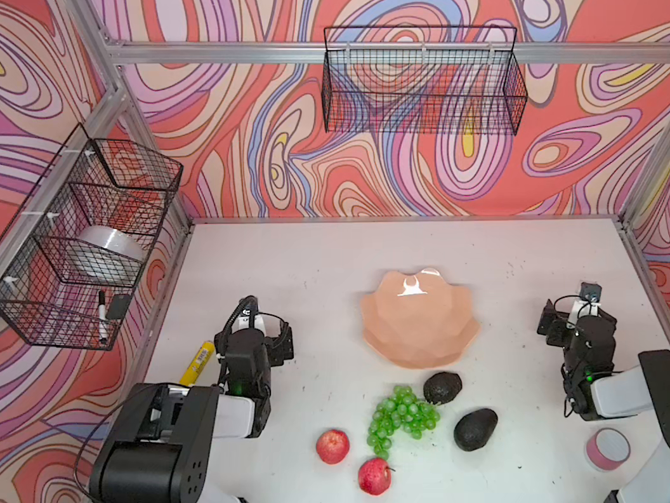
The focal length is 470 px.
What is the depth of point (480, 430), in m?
0.827
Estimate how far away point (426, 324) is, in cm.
101.0
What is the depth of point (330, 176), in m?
1.179
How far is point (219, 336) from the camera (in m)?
0.852
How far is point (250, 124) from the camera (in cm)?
106.3
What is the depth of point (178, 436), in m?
0.472
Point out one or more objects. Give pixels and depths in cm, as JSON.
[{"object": "silver tape roll in basket", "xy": [118, 248], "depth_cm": 74.9}]
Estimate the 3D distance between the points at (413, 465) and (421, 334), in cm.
27.5
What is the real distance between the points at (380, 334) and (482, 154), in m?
0.507
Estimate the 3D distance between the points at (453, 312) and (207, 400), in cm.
62.5
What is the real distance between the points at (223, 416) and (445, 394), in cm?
43.2
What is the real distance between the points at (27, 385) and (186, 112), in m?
0.615
